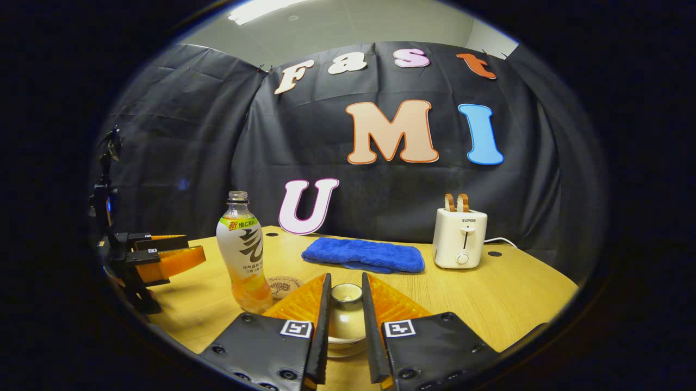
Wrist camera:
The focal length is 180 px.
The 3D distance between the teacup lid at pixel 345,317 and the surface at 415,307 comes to fifty-two millimetres.
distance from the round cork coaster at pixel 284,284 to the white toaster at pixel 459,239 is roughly four hundred forty-nine millimetres
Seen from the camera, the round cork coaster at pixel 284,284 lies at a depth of three hundred sixteen millimetres.
